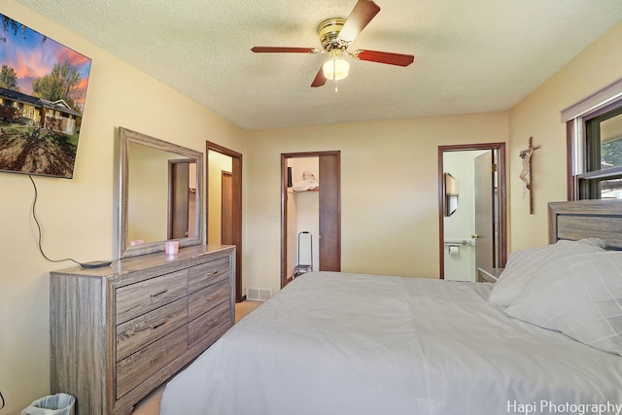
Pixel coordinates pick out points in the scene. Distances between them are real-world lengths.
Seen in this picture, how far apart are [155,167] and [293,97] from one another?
1525 millimetres

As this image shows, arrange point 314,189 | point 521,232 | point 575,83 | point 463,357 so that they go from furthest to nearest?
point 314,189, point 521,232, point 575,83, point 463,357

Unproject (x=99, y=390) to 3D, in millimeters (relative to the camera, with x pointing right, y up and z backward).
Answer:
(-1206, -1043, -1449)

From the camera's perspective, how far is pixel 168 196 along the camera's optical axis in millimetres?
2455

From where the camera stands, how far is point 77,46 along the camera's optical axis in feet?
5.63

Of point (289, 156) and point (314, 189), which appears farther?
point (314, 189)

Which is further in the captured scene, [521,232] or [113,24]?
[521,232]

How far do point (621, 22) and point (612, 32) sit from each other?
67 millimetres

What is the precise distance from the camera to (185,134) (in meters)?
2.66

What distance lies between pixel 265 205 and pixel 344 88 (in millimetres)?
2000

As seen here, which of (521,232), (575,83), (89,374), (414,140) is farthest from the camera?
(414,140)

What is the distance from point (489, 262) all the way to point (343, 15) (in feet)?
10.9

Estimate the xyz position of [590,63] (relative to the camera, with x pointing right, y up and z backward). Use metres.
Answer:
(2.02, 1.04, -1.84)

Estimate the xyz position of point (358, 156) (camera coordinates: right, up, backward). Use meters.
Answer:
(0.65, 0.69, -3.49)

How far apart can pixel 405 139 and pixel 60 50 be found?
130 inches

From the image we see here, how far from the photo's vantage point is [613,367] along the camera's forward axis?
2.98 ft

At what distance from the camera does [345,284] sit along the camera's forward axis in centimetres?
198

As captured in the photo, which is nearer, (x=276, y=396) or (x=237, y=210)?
(x=276, y=396)

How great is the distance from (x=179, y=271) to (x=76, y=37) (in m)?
1.76

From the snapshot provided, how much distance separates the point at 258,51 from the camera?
5.01 ft

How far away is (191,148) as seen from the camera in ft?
9.09

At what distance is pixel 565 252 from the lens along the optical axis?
1.33 meters

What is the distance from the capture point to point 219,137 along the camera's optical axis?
323 cm
